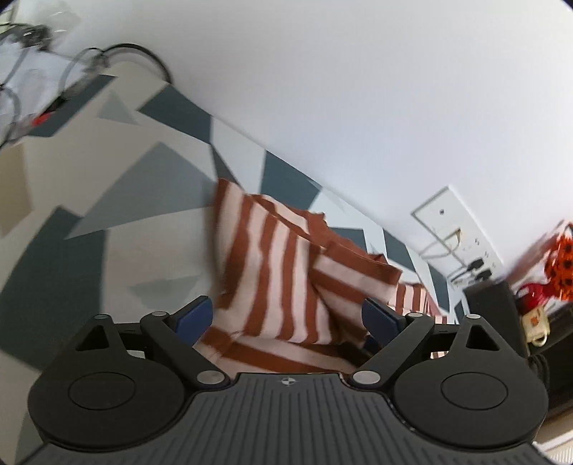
**Could you estimate how far the point at (231, 365) is from the camera?**
19.2 cm.

**what is distance between the point at (470, 148) and the point at (92, 236)**
~55.4 cm

**Can you tell me which is farther away, the point at (248, 323) or the point at (410, 140)?**
I'd go with the point at (410, 140).

